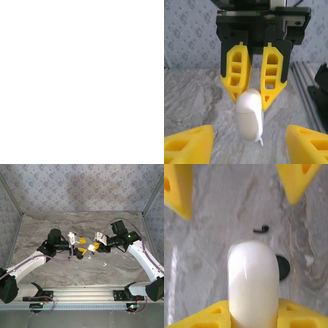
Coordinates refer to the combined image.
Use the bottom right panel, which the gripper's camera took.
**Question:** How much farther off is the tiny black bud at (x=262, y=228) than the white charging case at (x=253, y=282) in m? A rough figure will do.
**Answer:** 0.31 m.

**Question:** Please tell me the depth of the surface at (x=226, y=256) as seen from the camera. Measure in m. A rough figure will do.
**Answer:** 0.36 m.

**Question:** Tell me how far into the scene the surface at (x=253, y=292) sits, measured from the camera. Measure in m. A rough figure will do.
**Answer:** 0.08 m.

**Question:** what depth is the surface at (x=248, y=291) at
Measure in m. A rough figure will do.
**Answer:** 0.08 m.

